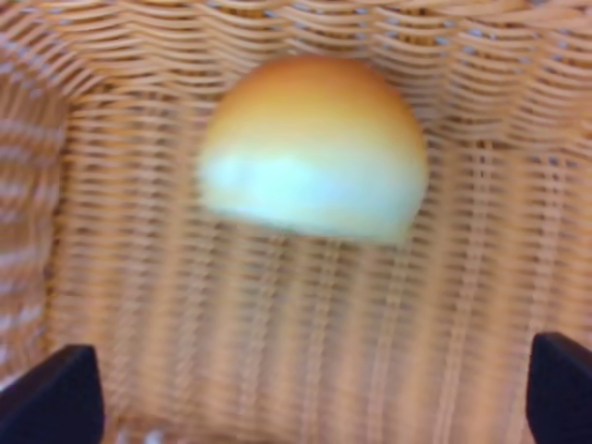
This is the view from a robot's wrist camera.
How distant is the red-yellow round fruit @ (314, 148) from the gripper fingertips? Reply in plain English. -> Something like 6.1 cm.
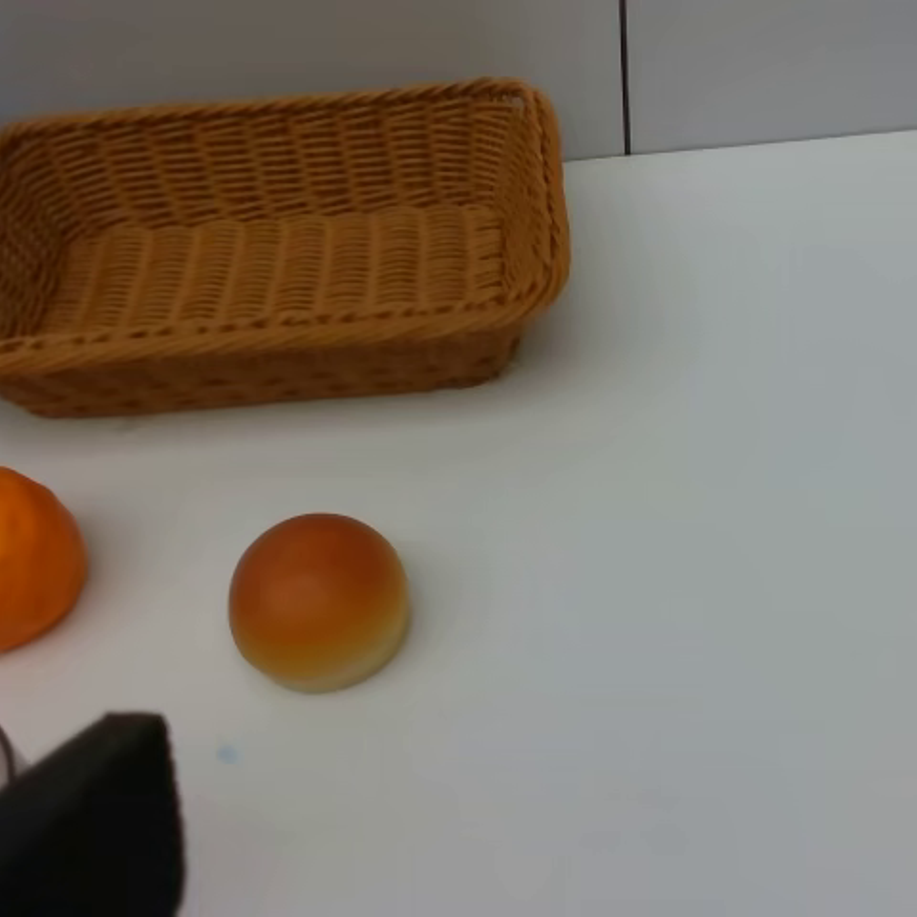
How distant is the red-yellow fruit from the gripper fingertips? Reply in plain English. -> Something like 30.1 cm.
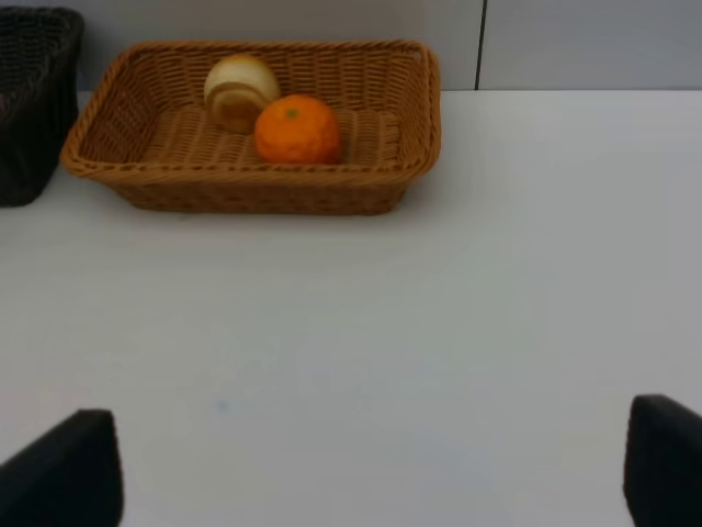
How distant is the tan basket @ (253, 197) from the gripper fingertips? Reply in plain English. -> Something like 41.8 cm.
